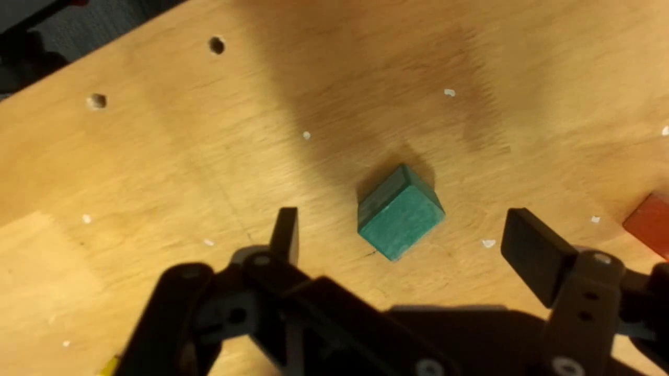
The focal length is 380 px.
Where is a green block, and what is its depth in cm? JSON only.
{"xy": [402, 219], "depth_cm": 20.4}
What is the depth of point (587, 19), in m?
0.195
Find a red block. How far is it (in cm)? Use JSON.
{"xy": [650, 225], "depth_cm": 22.3}
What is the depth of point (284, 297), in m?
0.093
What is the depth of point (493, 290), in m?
0.258
